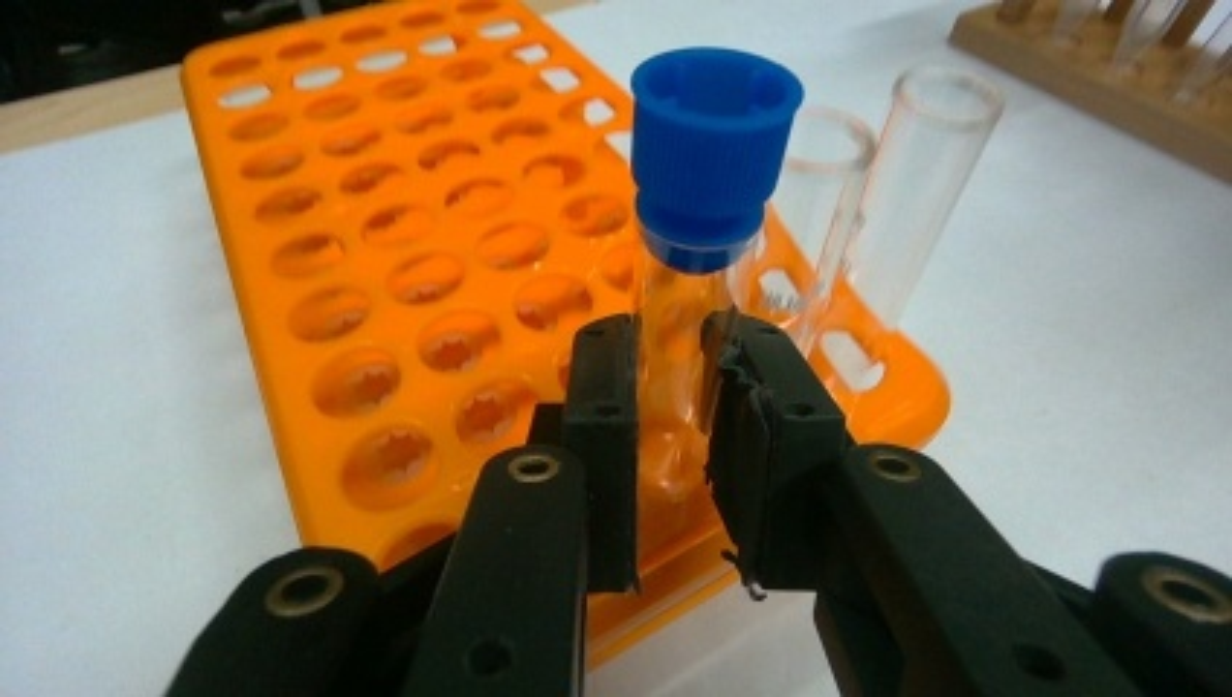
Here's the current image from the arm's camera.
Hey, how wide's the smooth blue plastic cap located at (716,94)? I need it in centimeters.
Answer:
1.2cm
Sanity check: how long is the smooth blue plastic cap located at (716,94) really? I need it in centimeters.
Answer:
1.9cm
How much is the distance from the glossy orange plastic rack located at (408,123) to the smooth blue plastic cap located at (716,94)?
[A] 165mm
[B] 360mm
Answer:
[A]
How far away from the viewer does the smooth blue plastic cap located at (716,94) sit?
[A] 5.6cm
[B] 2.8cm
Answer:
[A]
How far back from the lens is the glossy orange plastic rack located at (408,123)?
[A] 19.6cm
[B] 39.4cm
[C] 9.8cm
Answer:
[A]
